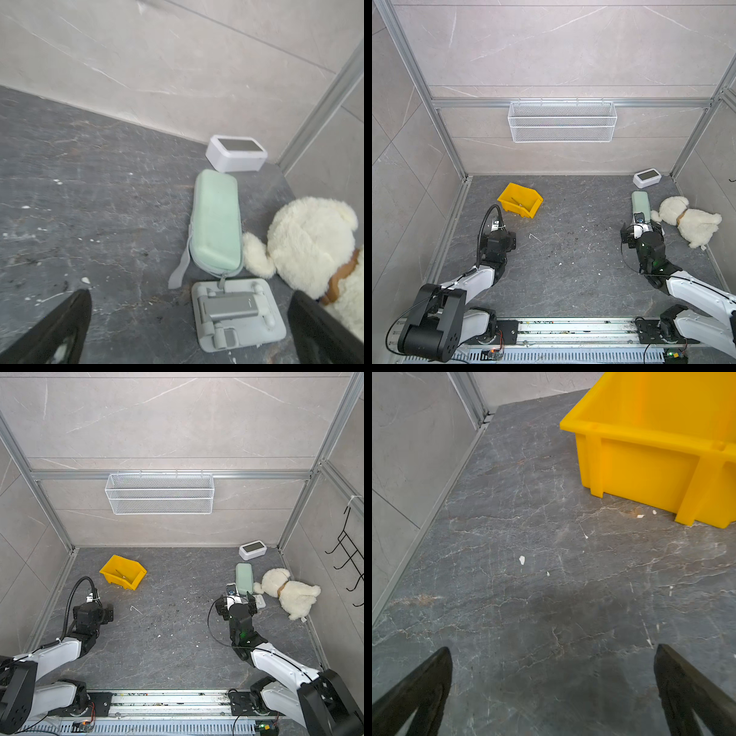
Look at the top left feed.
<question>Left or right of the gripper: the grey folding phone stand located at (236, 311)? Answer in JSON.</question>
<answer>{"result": "right"}</answer>
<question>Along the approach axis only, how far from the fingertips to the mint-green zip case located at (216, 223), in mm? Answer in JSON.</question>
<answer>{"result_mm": 171}</answer>
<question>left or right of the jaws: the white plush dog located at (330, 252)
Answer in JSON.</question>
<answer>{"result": "right"}</answer>
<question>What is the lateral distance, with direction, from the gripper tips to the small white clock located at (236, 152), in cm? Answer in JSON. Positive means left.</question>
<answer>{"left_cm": -9.6}</answer>
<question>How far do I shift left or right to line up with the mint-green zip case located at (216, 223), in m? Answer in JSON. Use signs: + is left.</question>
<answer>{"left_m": -0.036}</answer>
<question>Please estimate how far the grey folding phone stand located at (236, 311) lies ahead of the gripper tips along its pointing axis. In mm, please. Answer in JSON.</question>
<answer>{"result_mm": 79}</answer>
